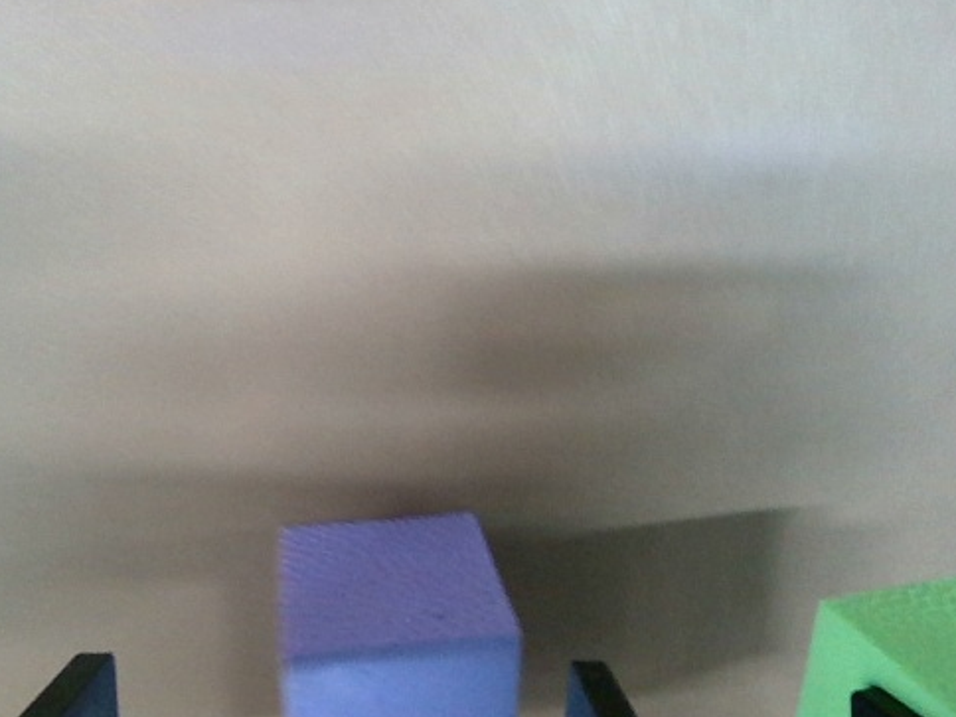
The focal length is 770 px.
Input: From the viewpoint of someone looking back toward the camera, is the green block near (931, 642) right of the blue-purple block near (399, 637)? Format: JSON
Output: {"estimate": "no"}
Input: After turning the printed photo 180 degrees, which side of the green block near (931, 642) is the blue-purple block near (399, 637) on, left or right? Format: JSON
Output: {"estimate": "right"}
